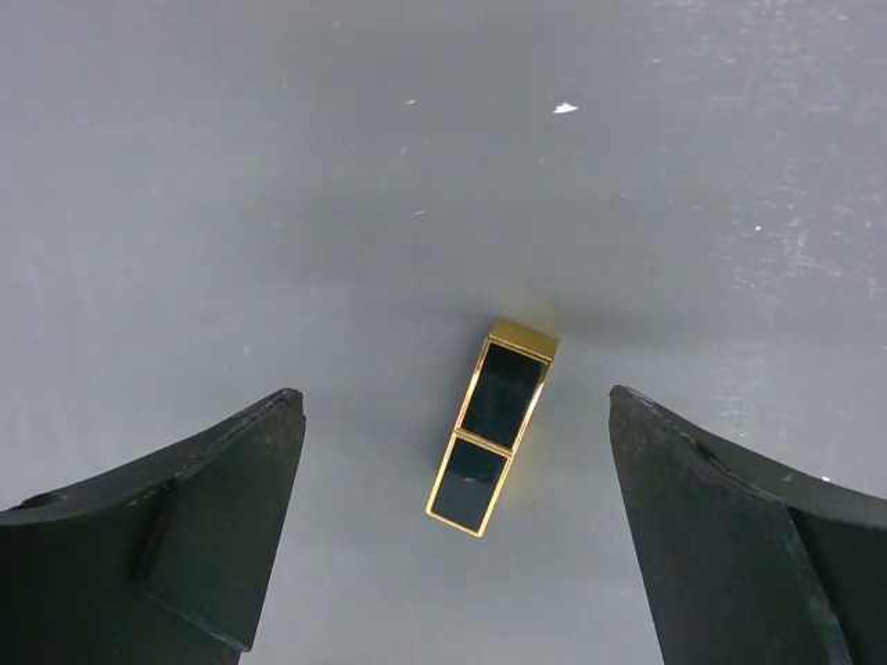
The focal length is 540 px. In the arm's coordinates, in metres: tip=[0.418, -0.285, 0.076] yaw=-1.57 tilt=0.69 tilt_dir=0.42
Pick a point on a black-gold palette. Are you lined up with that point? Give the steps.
Black-gold palette: at (516, 359)
Spot straight below the gripper: (486, 369)
Gap right in the image ≈ 0.010 m
Gap up in the image ≈ 0.004 m
Image right, in the arm's axes = (cos(yaw), sin(yaw)) = (cos(-1.57), sin(-1.57)) = (0.001, -1.000)
Image up, in the arm's axes = (-sin(yaw), cos(yaw)) = (1.000, 0.001)
Move = gap right × image right + gap up × image up = 0.010 × (0.001, -1.000) + 0.004 × (1.000, 0.001) = (0.004, -0.010) m
Target = tip + move = (0.418, -0.285) + (0.004, -0.010) = (0.422, -0.295) m
Length of the move = √(0.004² + (-0.010)²) = 0.011 m
Lined up (within 0.02 m)? 0.011 < 0.02, so yes
